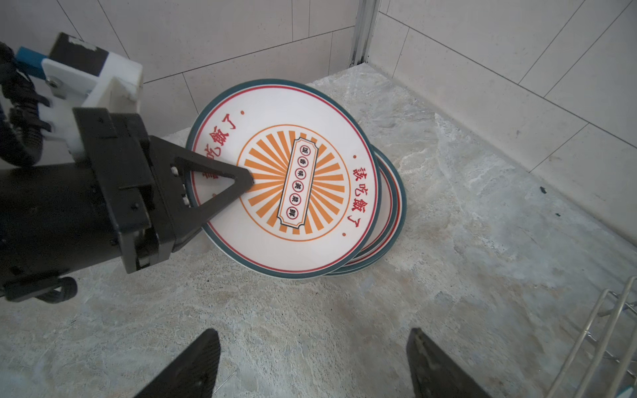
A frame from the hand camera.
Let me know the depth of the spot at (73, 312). 0.217 m
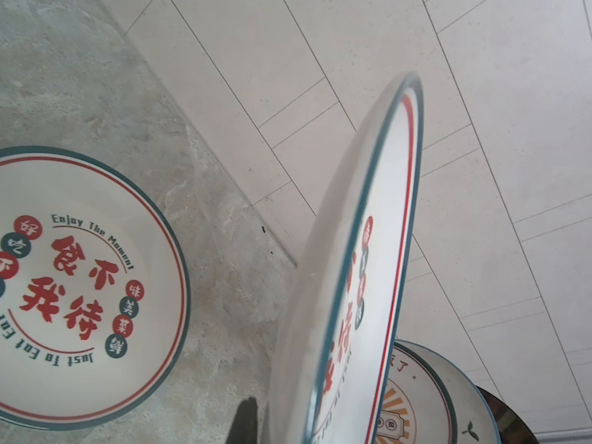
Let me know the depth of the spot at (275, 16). 0.428 m
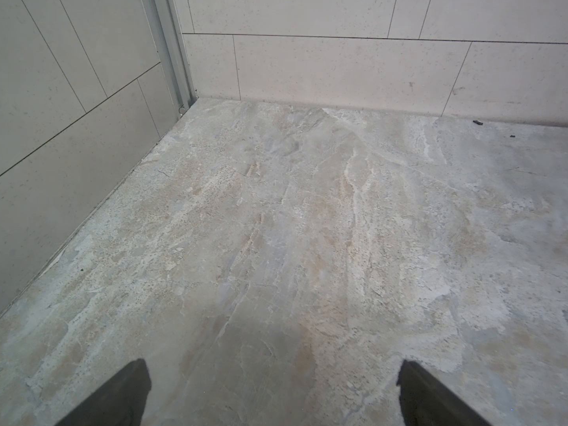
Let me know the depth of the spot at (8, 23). 0.223 m
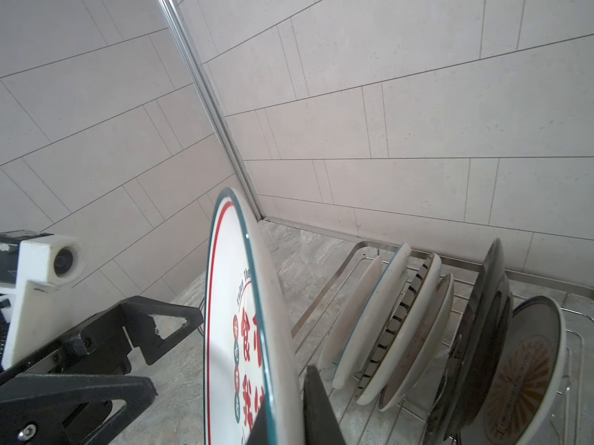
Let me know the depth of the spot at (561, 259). 0.422 m
